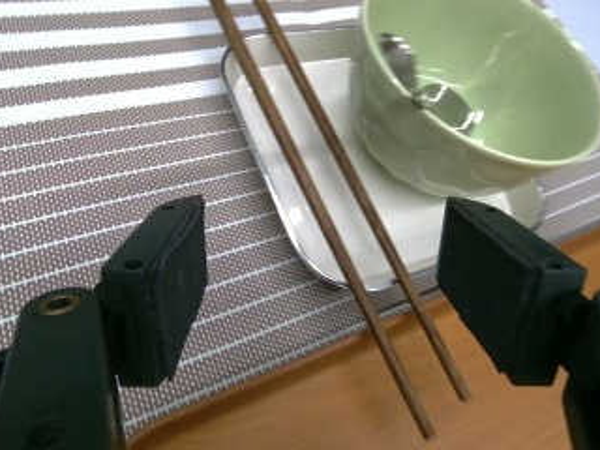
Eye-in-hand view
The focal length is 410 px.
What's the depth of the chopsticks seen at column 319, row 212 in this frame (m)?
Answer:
0.174 m
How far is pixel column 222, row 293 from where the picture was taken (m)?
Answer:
0.171 m
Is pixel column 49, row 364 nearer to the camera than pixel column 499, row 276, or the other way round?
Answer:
pixel column 49, row 364
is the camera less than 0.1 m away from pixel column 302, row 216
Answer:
no
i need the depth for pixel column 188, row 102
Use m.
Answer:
0.211 m
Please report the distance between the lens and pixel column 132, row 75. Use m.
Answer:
0.209 m
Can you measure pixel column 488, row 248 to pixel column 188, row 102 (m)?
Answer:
0.171 m
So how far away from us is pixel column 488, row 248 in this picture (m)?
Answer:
0.089 m
